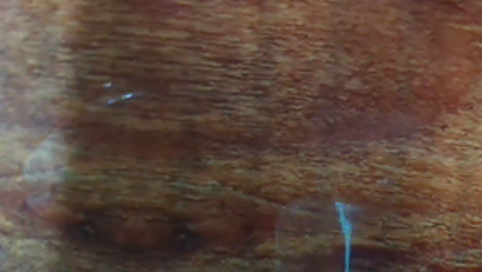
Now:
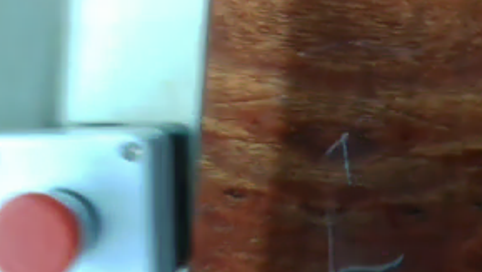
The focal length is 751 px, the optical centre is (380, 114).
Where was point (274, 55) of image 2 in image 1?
[51, 109]
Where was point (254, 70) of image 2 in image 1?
[22, 131]
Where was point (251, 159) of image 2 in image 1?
[17, 262]
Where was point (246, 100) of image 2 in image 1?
[10, 176]
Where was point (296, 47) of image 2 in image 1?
[84, 96]
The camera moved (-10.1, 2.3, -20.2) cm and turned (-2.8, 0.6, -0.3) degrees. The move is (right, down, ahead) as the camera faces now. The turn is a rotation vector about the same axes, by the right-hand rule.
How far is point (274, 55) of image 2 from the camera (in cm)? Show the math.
Match in image 1: (51, 109)
Lens distortion: small
With the camera's turn undone = (51, 109) rotated by (2.8, -0.6, 0.3) degrees = (41, 70)
Disparity in x = 41 - 274 = -233 px
Pixels from centre = 41 - 380 = -339 px
Depth = (focal length * move right - pixels from centre * move ahead) / disparity = (751 * (-10.1) - (-339) * (-20.2)) / (-233) = (-7585.1 - 6847.8) / (-233) = -14432.9 / (-233) = 61.9 cm
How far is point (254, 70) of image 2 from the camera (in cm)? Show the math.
Match in image 1: (22, 131)
Lens distortion: small
With the camera's turn undone = (22, 131) rotated by (2.8, -0.6, 0.3) degrees = (12, 92)
Disparity in x = 12 - 254 = -242 px
Pixels from centre = 12 - 380 = -368 px
Depth = (focal length * move right - pixels from centre * move ahead) / disparity = (751 * (-10.1) - (-368) * (-20.2)) / (-242) = (-7585.1 - 7433.6) / (-242) = -15018.7 / (-242) = 62.1 cm
